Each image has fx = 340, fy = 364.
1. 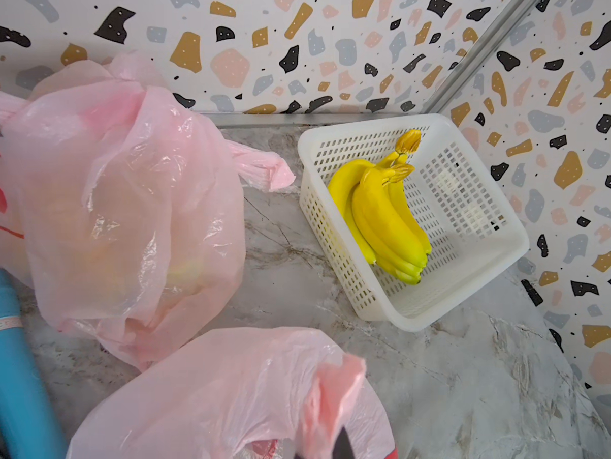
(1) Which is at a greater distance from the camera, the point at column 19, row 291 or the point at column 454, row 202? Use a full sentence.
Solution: Out of the point at column 19, row 291 and the point at column 454, row 202, the one further from the camera is the point at column 454, row 202.
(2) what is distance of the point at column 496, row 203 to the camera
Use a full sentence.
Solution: The depth of the point at column 496, row 203 is 558 millimeters.
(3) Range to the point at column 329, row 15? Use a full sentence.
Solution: The camera sees the point at column 329, row 15 at a depth of 492 millimeters.
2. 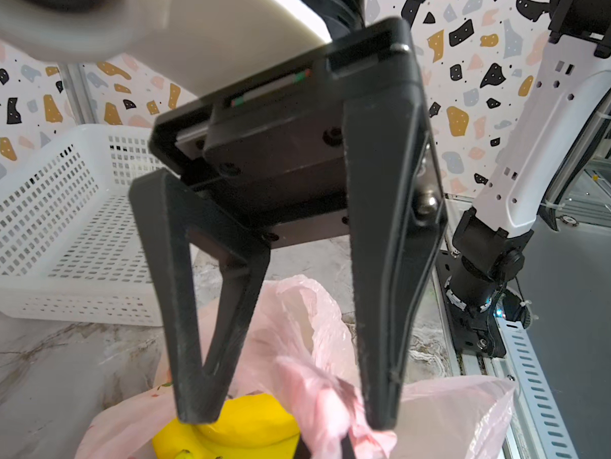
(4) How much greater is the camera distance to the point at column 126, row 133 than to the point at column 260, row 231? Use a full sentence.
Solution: Along the optical axis, the point at column 126, row 133 is offset behind the point at column 260, row 231 by 464 millimeters.
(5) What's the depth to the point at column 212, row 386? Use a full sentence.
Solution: The depth at the point at column 212, row 386 is 110 millimeters.
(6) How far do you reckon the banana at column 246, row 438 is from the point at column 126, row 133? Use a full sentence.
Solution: Measured in 3D, the distance from the banana at column 246, row 438 to the point at column 126, row 133 is 522 millimeters.
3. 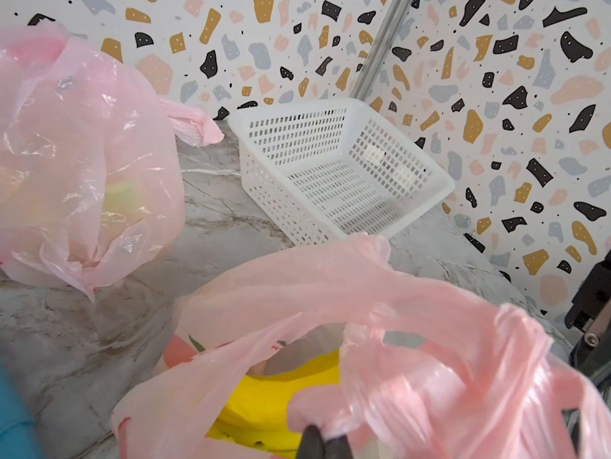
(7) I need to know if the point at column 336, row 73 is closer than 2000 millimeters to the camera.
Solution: yes
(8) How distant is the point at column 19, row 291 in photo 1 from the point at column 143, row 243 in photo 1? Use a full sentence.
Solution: From the point at column 143, row 243 in photo 1 to the point at column 19, row 291 in photo 1 it is 168 millimeters.
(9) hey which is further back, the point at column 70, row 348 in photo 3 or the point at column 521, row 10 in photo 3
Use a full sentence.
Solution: From the camera's viewpoint, the farther of the point at column 70, row 348 in photo 3 and the point at column 521, row 10 in photo 3 is the point at column 521, row 10 in photo 3.
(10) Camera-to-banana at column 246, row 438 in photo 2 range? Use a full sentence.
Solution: Seen from the camera, the banana at column 246, row 438 in photo 2 lies at a depth of 276 millimeters.
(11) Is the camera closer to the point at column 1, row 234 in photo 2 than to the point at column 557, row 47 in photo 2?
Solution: no
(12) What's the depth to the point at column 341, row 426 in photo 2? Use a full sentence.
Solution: The point at column 341, row 426 in photo 2 is at a depth of 86 millimeters.
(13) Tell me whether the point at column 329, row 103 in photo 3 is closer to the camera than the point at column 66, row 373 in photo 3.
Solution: no
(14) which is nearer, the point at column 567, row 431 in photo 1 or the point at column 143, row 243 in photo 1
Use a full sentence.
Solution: Of the point at column 567, row 431 in photo 1 and the point at column 143, row 243 in photo 1, the camera is closer to the point at column 143, row 243 in photo 1.
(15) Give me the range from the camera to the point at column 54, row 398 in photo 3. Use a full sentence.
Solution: From where the picture was taken, the point at column 54, row 398 in photo 3 is about 288 millimeters away.
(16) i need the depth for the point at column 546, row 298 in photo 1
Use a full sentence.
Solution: From the lens, the point at column 546, row 298 in photo 1 is about 662 millimeters away.
